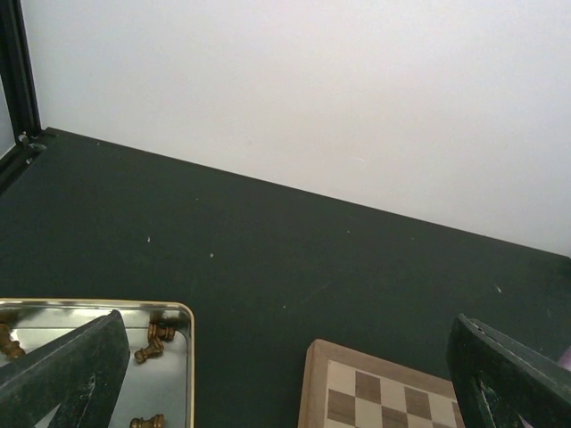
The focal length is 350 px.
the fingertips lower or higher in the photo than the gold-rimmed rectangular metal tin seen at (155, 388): higher
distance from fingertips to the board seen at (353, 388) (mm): 329
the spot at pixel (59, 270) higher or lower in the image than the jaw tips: higher
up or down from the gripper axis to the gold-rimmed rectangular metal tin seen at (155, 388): down
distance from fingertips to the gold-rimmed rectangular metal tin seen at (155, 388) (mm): 304
